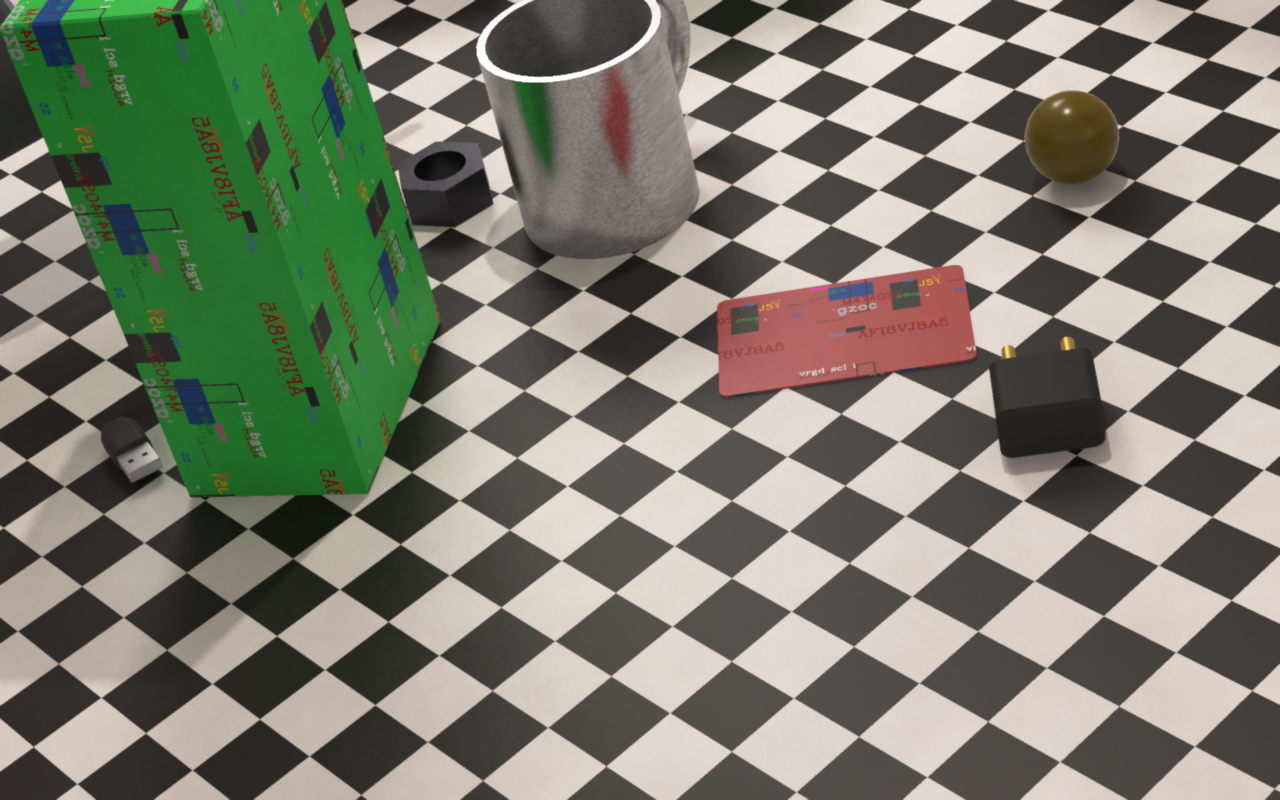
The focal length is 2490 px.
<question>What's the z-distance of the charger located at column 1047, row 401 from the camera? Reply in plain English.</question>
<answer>Depth: 762 millimeters.</answer>
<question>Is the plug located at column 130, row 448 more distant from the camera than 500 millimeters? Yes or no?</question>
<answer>yes</answer>
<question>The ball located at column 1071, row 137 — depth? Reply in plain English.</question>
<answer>About 861 millimeters from the camera.</answer>
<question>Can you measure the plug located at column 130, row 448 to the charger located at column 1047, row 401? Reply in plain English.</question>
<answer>317 millimeters or so.</answer>
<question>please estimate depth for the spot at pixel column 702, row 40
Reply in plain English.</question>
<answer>Approximately 1015 millimeters.</answer>
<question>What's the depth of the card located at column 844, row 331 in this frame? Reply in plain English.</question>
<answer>Estimated at 842 millimeters.</answer>
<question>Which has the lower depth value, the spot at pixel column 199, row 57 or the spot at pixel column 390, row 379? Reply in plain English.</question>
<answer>The spot at pixel column 199, row 57, it seems.</answer>
